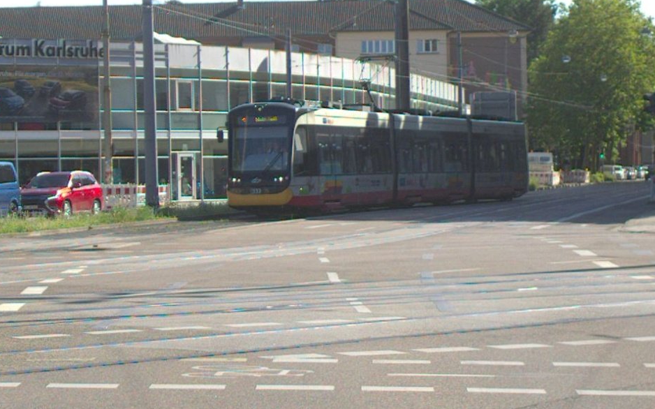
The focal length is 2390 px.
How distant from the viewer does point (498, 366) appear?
58.4 ft

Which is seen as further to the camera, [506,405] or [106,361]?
[106,361]

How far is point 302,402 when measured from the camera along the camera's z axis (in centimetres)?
1533

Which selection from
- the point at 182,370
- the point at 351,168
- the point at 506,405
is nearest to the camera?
the point at 506,405

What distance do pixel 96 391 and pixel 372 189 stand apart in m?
60.6

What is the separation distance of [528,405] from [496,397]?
1.69 feet

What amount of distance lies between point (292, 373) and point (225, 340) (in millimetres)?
3194

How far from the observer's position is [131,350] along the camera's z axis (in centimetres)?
1923

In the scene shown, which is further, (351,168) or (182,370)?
(351,168)

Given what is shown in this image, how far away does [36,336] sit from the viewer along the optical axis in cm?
2094

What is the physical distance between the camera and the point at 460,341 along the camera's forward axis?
19.7 meters

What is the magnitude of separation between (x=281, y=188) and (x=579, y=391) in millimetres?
54475

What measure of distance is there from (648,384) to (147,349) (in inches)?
177

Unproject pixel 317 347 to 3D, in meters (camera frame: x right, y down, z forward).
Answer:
(-0.08, 1.14, 19.17)

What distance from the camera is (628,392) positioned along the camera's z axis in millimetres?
16263

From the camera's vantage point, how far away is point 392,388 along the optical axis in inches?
637

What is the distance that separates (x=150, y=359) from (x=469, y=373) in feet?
8.47

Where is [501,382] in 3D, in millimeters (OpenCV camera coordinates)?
(1203, 1225, 16712)

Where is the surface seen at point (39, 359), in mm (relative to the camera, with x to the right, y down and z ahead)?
(-2215, 1186, 18336)

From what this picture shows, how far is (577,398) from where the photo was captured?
620 inches

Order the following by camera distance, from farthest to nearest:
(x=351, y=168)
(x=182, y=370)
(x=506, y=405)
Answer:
(x=351, y=168) > (x=182, y=370) > (x=506, y=405)

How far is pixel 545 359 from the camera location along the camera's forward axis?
60.4ft
